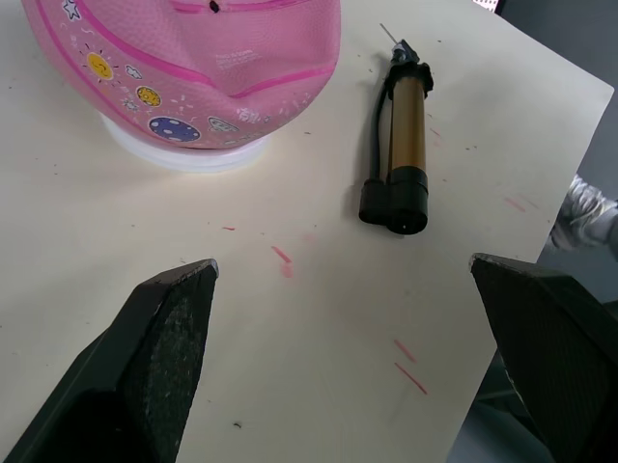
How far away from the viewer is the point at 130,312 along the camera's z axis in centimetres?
6.7

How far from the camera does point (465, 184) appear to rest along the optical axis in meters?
0.319

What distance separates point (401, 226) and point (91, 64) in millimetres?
189

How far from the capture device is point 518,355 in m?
0.082

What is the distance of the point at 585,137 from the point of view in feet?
1.523

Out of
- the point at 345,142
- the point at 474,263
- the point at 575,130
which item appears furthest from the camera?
the point at 575,130

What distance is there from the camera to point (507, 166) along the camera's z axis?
1.182ft

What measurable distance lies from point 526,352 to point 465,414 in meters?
0.140

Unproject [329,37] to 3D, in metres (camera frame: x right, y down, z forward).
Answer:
(0.011, -0.118, 0.228)

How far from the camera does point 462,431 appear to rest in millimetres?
196

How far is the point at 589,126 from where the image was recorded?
1.600 feet

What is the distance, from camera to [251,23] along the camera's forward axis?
21.0cm

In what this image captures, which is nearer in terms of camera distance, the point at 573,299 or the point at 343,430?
the point at 573,299

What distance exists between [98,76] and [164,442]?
147mm

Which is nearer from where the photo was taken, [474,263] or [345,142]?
[474,263]

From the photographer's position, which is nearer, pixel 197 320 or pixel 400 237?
pixel 197 320

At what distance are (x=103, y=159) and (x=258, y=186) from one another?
93 millimetres

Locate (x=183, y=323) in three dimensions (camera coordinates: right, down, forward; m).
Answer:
(-0.026, 0.019, 0.077)

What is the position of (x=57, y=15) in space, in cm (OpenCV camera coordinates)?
(-9.4, -8.0, 13.8)

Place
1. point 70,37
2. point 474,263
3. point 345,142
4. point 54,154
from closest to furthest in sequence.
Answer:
point 474,263 → point 70,37 → point 54,154 → point 345,142

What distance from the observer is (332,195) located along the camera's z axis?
0.261 metres

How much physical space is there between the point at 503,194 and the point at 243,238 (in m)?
0.237

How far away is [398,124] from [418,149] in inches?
1.20
